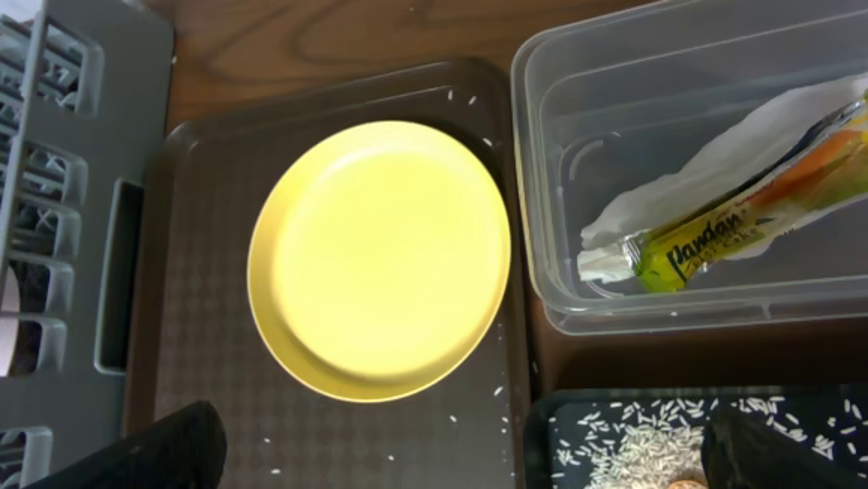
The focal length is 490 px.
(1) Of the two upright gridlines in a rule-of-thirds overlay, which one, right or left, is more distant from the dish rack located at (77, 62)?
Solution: Right
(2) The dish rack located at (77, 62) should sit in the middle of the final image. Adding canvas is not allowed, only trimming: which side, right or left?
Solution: Right
